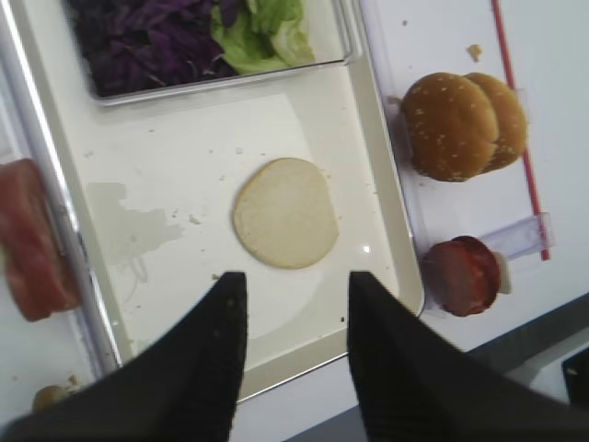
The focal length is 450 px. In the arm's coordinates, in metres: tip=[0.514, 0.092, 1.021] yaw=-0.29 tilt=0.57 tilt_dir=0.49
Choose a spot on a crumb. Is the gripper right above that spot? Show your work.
Crumb: at (475, 51)
Spot straight below the gripper: (161, 242)
Offset right in the image ≈ 0.302 m
Offset up in the image ≈ 0.180 m
Image right, in the arm's axes = (cos(yaw), sin(yaw)) = (cos(-0.29), sin(-0.29)) = (0.958, -0.286)
Image up, in the arm's axes = (-sin(yaw), cos(yaw)) = (0.286, 0.958)
Move = offset right * image right + offset up * image up = 0.302 * (0.958, -0.286) + 0.180 * (0.286, 0.958) = (0.341, 0.086) m
Goal = tip + move = (0.514, 0.092) + (0.341, 0.086) = (0.855, 0.178) m
Length of the move = sqrt(0.341^2 + 0.086^2) = 0.352 m
Lined up (within 0.02 m)? 0.352 >= 0.02, so no
